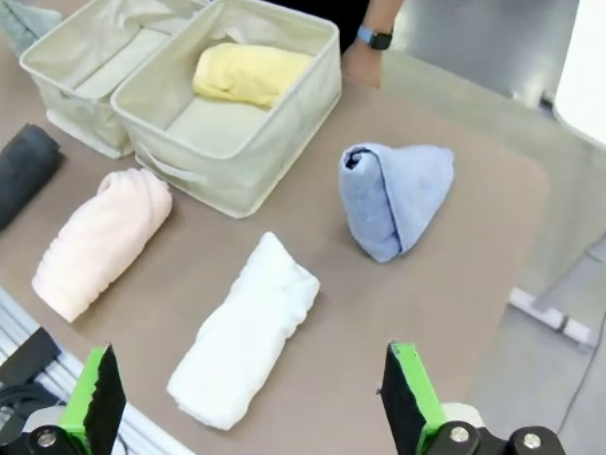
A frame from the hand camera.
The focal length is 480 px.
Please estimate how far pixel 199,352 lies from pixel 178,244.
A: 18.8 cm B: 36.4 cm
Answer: A
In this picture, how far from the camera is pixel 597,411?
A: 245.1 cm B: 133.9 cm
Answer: B
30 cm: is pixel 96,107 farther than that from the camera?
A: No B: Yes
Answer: B
